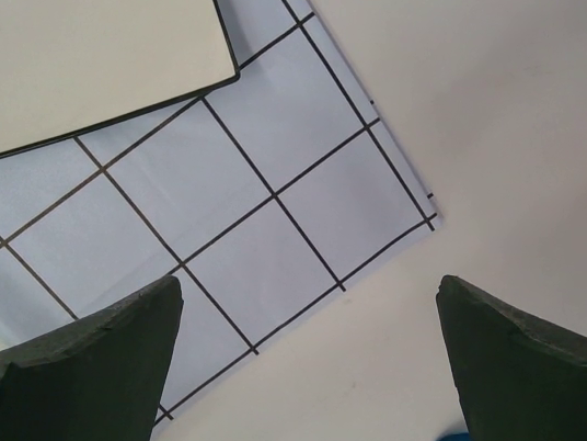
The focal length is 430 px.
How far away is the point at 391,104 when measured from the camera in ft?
1.024

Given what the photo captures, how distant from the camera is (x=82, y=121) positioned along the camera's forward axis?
28.1 cm

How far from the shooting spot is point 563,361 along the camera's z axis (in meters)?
0.074

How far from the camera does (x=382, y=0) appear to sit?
30.0cm

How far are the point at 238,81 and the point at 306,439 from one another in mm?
283

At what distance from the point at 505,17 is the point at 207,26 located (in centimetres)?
21.6

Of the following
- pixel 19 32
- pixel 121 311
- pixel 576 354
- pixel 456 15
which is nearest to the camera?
pixel 576 354

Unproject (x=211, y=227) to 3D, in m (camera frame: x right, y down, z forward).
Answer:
(-0.058, 0.005, 0.310)

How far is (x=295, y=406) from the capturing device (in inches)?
13.36

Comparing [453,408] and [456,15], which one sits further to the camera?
[453,408]

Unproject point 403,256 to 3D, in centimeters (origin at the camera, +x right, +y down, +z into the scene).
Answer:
(8.6, 2.8, 33.1)

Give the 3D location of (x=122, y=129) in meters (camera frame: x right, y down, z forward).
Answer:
(-0.114, -0.060, 0.294)

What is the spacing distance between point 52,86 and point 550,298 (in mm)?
408

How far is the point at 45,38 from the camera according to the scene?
0.274 metres

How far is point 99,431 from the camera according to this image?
9.1cm

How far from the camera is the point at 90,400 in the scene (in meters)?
0.088

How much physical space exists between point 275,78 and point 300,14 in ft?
0.150

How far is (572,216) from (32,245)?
16.24 inches

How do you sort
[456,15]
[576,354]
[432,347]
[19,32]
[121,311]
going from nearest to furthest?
[576,354], [121,311], [19,32], [456,15], [432,347]

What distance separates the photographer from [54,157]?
0.954 feet

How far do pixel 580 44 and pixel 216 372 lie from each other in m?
0.378

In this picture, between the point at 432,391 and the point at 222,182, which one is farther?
the point at 432,391

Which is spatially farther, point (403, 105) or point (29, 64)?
point (403, 105)
